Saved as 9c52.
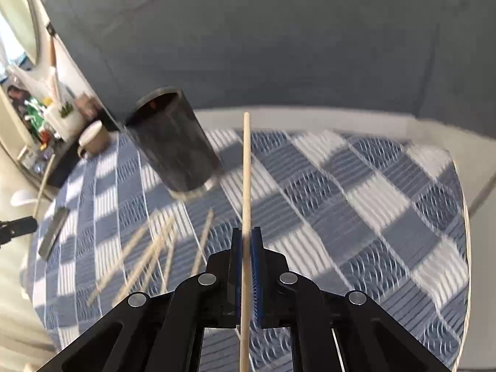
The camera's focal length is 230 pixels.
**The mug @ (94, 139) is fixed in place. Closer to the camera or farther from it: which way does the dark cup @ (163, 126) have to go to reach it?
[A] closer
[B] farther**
[B] farther

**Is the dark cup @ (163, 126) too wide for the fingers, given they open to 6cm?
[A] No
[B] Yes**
[B] Yes

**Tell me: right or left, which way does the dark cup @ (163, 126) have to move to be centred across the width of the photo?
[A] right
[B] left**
[A] right

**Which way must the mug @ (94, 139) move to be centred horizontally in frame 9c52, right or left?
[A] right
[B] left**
[A] right

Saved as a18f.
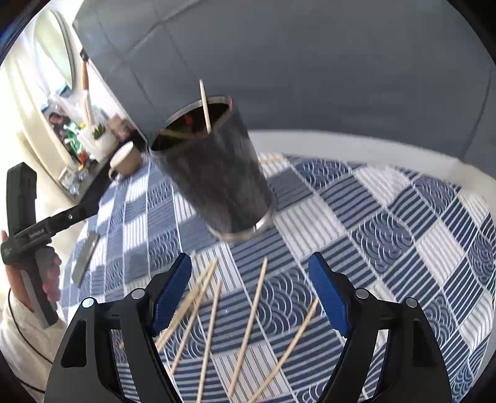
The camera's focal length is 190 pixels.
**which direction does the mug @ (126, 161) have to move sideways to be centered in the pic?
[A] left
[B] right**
[B] right

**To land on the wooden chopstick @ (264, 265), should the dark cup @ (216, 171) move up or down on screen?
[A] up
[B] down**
[B] down

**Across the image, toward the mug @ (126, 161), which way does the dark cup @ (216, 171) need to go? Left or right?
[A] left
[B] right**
[A] left

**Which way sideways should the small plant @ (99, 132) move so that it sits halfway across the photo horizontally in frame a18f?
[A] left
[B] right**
[B] right

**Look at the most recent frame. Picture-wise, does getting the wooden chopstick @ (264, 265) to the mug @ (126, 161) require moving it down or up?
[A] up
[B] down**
[A] up

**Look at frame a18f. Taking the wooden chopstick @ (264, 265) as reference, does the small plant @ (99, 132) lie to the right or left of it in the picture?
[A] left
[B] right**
[A] left

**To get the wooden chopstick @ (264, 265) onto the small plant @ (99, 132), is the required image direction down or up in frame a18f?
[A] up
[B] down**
[A] up

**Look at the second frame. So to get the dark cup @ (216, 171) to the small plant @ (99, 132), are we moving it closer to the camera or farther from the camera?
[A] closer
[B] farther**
[B] farther

